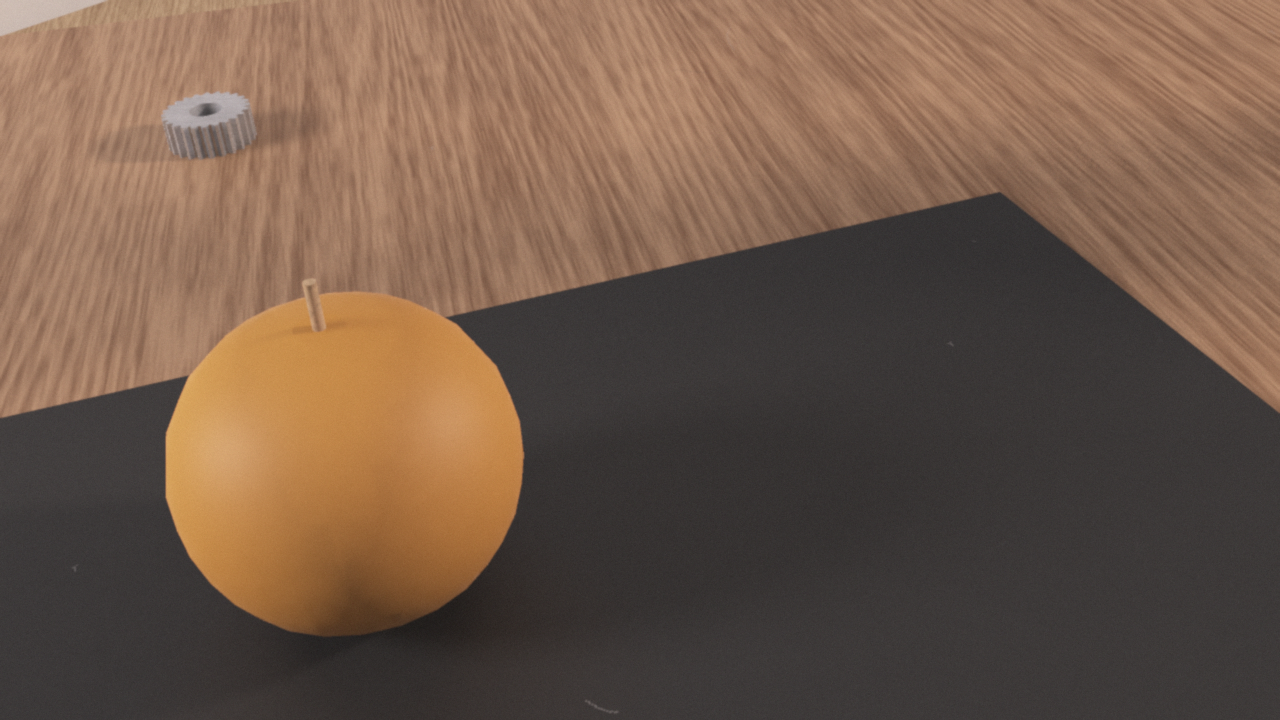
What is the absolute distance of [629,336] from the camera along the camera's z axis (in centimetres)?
35.8

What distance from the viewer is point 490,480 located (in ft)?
0.83

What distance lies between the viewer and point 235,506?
0.24 metres

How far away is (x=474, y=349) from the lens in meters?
0.26

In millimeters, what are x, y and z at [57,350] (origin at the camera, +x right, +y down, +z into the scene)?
(-160, -3, 367)

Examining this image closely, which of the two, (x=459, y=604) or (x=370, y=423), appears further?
(x=459, y=604)

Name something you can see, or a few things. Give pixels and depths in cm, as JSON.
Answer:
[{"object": "gear", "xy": [209, 125], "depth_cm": 45.5}]

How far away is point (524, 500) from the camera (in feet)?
1.00

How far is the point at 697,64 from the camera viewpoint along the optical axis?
0.51 metres

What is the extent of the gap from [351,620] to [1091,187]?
27.5 cm

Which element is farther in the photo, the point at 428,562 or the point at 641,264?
the point at 641,264

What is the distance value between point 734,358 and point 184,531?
15.1 cm

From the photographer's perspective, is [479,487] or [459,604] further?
[459,604]

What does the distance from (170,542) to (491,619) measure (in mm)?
79

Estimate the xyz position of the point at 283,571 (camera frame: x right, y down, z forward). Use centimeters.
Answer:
(-6.4, 3.8, 23.9)

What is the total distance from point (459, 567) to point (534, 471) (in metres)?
0.06

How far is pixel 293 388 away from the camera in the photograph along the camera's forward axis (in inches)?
9.41

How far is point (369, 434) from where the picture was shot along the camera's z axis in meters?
0.24
